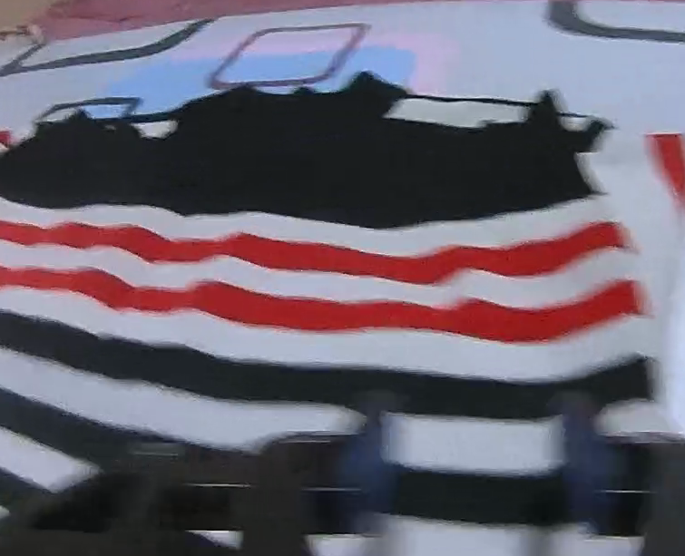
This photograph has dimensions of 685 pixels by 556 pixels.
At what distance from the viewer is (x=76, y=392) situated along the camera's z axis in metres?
0.252

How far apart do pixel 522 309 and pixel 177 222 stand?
0.168m

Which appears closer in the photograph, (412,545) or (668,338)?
(412,545)

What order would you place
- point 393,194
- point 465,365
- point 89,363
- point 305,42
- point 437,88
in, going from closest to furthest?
1. point 465,365
2. point 89,363
3. point 393,194
4. point 437,88
5. point 305,42

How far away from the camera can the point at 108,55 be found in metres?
0.591

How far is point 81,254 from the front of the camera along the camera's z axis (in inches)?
12.15

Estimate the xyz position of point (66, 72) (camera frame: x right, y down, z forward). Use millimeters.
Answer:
(-268, -186, 582)

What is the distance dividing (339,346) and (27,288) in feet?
0.533

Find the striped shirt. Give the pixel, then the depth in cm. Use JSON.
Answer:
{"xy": [259, 272], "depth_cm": 27.5}

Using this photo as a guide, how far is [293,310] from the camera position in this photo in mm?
256

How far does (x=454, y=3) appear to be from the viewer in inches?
20.94

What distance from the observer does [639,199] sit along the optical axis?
27.5 cm

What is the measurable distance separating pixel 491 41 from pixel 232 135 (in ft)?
0.656

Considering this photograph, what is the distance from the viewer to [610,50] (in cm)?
41.8

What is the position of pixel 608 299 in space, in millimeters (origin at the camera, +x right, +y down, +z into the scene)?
(91, 8, 221)

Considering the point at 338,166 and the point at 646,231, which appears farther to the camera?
the point at 338,166

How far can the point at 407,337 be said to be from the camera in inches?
9.32

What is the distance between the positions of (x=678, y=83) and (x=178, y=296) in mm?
316
